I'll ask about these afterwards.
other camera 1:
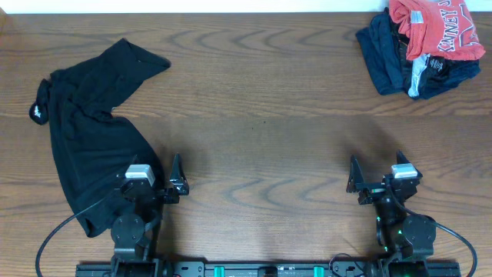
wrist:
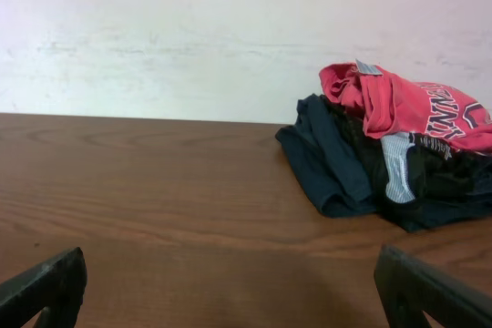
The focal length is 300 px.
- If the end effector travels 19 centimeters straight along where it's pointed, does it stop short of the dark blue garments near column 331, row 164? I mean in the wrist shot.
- Yep.
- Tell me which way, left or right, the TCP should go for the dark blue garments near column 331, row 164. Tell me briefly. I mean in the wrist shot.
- My answer: right.
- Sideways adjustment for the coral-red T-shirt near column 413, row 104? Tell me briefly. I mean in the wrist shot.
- That's 24.3 centimeters to the right.
